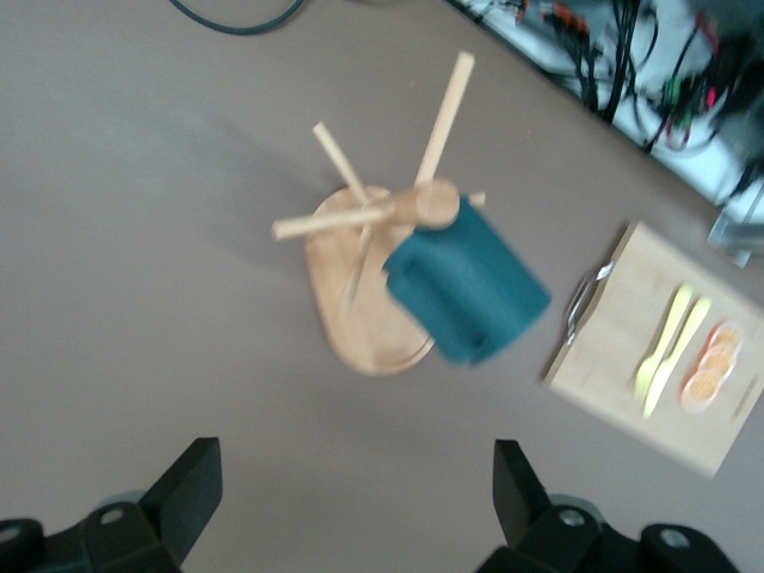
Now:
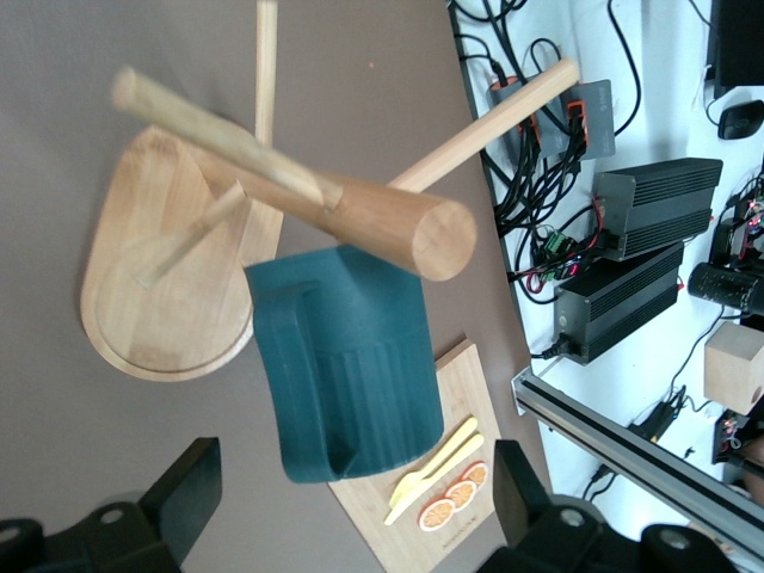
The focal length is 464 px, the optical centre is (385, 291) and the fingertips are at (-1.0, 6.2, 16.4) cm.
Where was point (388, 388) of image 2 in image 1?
[489, 291]
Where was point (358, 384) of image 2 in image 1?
[470, 296]
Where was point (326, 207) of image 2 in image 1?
[390, 216]
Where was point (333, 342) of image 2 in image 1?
[442, 281]
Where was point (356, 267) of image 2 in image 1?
[430, 234]
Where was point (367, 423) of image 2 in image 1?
[487, 315]
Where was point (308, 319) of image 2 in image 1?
[422, 276]
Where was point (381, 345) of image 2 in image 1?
[471, 267]
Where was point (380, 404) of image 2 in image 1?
[490, 300]
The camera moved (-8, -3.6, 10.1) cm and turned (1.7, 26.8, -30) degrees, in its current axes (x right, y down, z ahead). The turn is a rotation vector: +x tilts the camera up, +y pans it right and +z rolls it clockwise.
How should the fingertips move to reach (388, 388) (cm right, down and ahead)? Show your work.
Match in image 1: (489, 291)
Lens distortion: small
Without the rotation = (489, 291) rotated by (-1.7, -26.8, 30) degrees = (260, 300)
Disparity in x = 260 − 388 = -128 px
Pixels from centre = 260 − 385 = -125 px
Depth = (focal length × move right − pixels from centre × move ahead) / disparity = (464 × (-8) − (-125) × 10.1) / (-128) = (-3712 − (-1262.5)) / (-128) = -2449.5 / (-128) = 19.1 cm
Right of the camera = (x − centre x) × depth / focal length = (388 − 385) × 19.1 / 464 = 0.1 cm
Down from the camera = (y − centre y) × depth / focal length = (388 − 291) × 19.1 / 464 = 4.0 cm
From the fingertips = (right, down, depth) − fingertips = (0.1, 4.0, 19.1) − (-1.0, 6.2, 16.4) = (1.1, -2.2, 2.7) cm
Between the fingers? no
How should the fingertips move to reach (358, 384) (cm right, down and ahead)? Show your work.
Match in image 1: (470, 296)
Lens distortion: small
Without the rotation = (470, 296) rotated by (-1.7, -26.8, 30) degrees = (240, 295)
Disparity in x = 240 − 358 = -118 px
Pixels from centre = 240 − 385 = -145 px
Depth = (focal length × move right − pixels from centre × move ahead) / disparity = (464 × (-8) − (-145) × 10.1) / (-118) = (-3712 − (-1464.5)) / (-118) = -2247.5 / (-118) = 19.0 cm
Right of the camera = (x − centre x) × depth / focal length = (358 − 385) × 19.0 / 464 = -1.1 cm
Down from the camera = (y − centre y) × depth / focal length = (384 − 291) × 19.0 / 464 = 3.8 cm
From the fingertips = (right, down, depth) − fingertips = (-1.1, 3.8, 19.0) − (-1.0, 6.2, 16.4) = (-0.1, -2.4, 2.6) cm
Between the fingers? no
